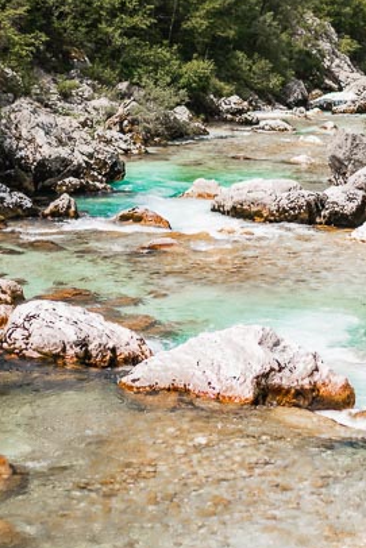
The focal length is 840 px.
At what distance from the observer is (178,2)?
52.6 m

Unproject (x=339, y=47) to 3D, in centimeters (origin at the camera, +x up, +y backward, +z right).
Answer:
(1996, -7417, 1386)

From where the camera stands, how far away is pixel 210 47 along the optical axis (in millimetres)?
54714

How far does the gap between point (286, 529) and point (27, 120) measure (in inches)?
962

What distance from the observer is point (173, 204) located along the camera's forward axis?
28.3 meters

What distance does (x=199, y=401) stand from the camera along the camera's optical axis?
1297 centimetres

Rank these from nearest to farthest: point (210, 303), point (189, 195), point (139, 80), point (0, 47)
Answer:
point (210, 303), point (189, 195), point (0, 47), point (139, 80)

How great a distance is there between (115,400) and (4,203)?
14.8 m

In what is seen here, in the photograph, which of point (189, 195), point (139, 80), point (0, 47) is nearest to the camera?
point (189, 195)

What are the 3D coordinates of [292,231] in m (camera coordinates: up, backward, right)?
(1.26, -24.99, 3.27)

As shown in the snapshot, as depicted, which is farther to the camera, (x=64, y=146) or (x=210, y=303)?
(x=64, y=146)

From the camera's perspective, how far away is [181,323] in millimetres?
16780

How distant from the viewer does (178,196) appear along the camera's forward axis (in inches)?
1166

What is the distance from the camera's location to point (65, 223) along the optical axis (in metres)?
25.7

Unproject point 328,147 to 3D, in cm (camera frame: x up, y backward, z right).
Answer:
(608, -4041, 704)

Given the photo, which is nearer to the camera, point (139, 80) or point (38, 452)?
point (38, 452)

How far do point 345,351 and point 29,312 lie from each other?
5800 mm

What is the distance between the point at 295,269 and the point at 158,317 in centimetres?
515

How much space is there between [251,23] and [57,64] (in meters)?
18.9

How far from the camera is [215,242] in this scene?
23417 millimetres

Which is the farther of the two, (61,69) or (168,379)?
(61,69)

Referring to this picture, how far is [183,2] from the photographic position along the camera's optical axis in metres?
52.7

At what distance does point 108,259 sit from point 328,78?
50.8 metres
